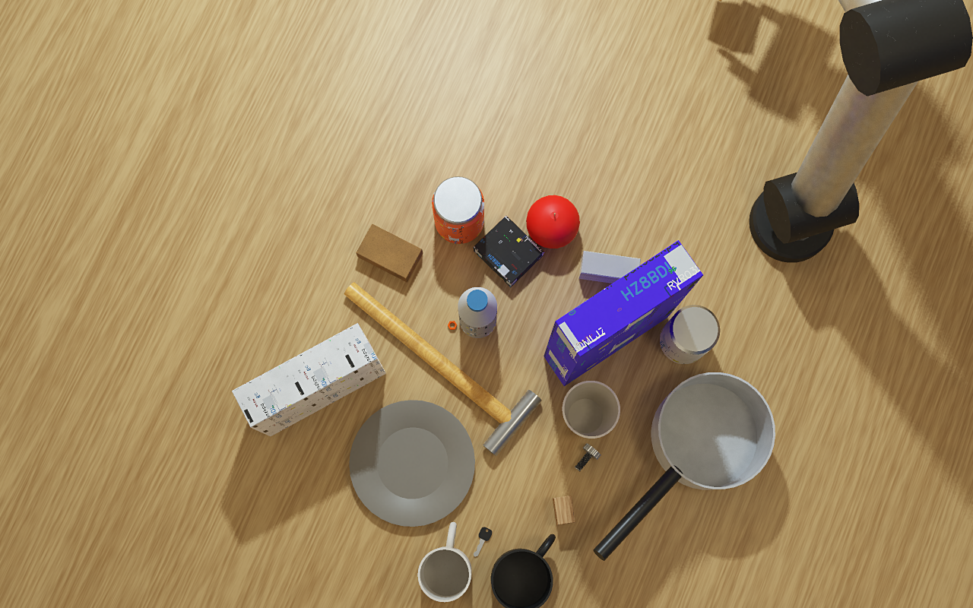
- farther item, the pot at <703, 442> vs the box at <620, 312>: pot
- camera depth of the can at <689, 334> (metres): 1.73
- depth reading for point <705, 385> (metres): 1.82
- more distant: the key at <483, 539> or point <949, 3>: key at <483, 539>
